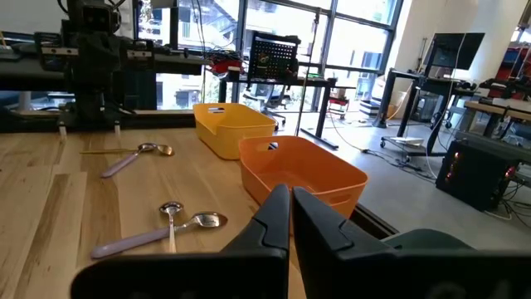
Operator question: how far should I jog the arm left/right and up/down to center on the spoon at pixel (207, 219)?
Options: right by 9.8 cm, up by 16.7 cm | left by 9.8 cm, up by 16.7 cm | left by 9.8 cm, down by 16.7 cm | right by 9.8 cm, down by 16.7 cm
left by 9.8 cm, down by 16.7 cm

Looking down the gripper's axis, how far ahead of the tips is the spoon at pixel (207, 219)?
Options: 47.3 cm | 21.8 cm
21.8 cm

